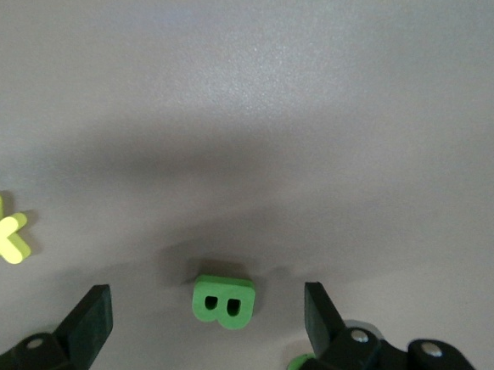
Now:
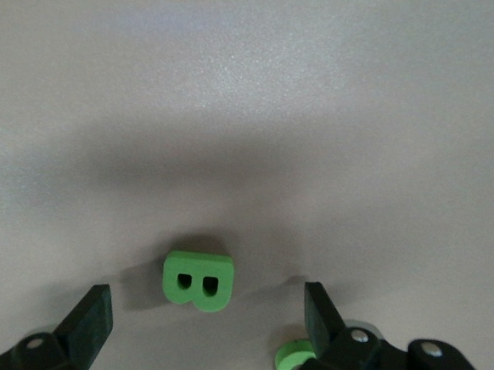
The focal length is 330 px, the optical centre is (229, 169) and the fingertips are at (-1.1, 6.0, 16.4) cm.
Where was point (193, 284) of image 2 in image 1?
[218, 305]
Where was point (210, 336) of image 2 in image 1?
[231, 349]
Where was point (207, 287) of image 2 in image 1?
[230, 308]
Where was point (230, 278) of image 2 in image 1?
[251, 301]
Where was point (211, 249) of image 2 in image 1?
[232, 268]
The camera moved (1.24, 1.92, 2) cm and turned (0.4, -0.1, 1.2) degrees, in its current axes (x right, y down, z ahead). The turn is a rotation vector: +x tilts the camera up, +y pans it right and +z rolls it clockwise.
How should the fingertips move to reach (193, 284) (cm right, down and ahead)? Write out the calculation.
Match in image 1: (218, 305)
Lens distortion: small
Without the rotation = (218, 305) rotated by (-0.4, 0.1, -1.2) degrees = (221, 308)
Shift in x = 221 − 193 = 28 px
Pixels from centre = 221 − 229 = -8 px
Depth = (focal length × move right − pixels from centre × move ahead) / shift = (330 × 1.24 − (-8) × 2) / 28 = (409.2 − (-16)) / 28 = 425.2 / 28 = 15.2 cm
Right of the camera = (x − centre x) × depth / focal length = (193 − 229) × 15.2 / 330 = -1.7 cm
Down from the camera = (y − centre y) × depth / focal length = (284 − 169) × 15.2 / 330 = 5.3 cm
Offset = (right, down, depth) − fingertips = (-1.7, 5.3, 15.2) − (-1.1, 6.0, 16.4) = (-0.6, -0.7, -1.2) cm
Between the fingers? yes
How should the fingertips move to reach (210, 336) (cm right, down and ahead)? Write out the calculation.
Match in image 1: (231, 349)
Lens distortion: small
Without the rotation = (231, 349) rotated by (-0.4, 0.1, -1.2) degrees = (235, 352)
Shift in x = 235 − 210 = 25 px
Pixels from centre = 235 − 229 = 6 px
Depth = (focal length × move right − pixels from centre × move ahead) / shift = (330 × 1.24 − 6 × 2) / 25 = (409.2 − 12) / 25 = 397.2 / 25 = 15.9 cm
Right of the camera = (x − centre x) × depth / focal length = (210 − 229) × 15.9 / 330 = -0.9 cm
Down from the camera = (y − centre y) × depth / focal length = (336 − 169) × 15.9 / 330 = 8.0 cm
Offset = (right, down, depth) − fingertips = (-0.9, 8.0, 15.9) − (-1.1, 6.0, 16.4) = (0.2, 2.0, -0.5) cm
Between the fingers? no
